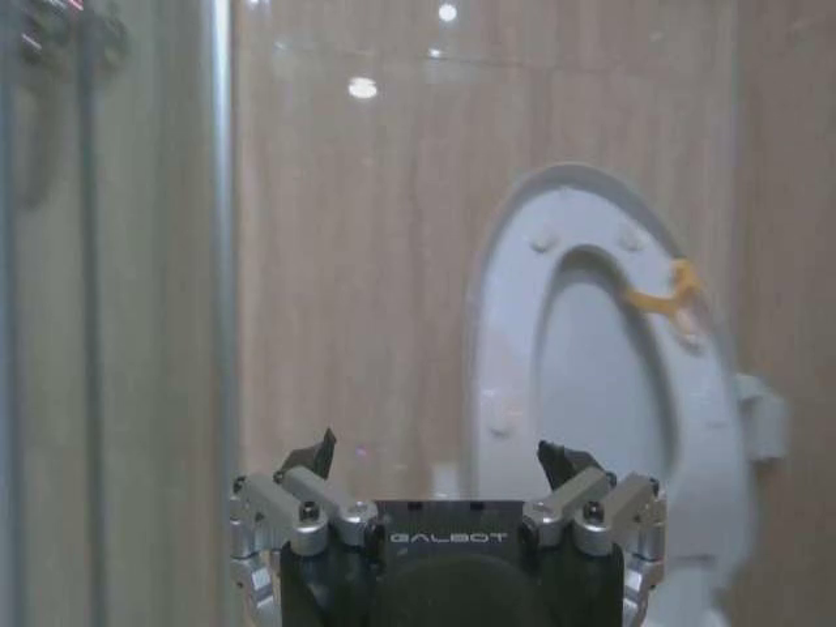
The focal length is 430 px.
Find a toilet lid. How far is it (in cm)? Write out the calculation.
Pixel: (588, 362)
Opposite edges: (469, 376), (732, 383)
Apparent size = √((732 − 469)² + (383 − 376)²) = 263 px
Physical size ≈ 35.5 cm
Distance from the camera = focal length × physical size ÷ apparent size = 430 × 35.5 ÷ 263 = 58.0 cm
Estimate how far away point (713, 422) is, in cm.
55.4
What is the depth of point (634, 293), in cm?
59.3
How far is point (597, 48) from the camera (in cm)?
87.0
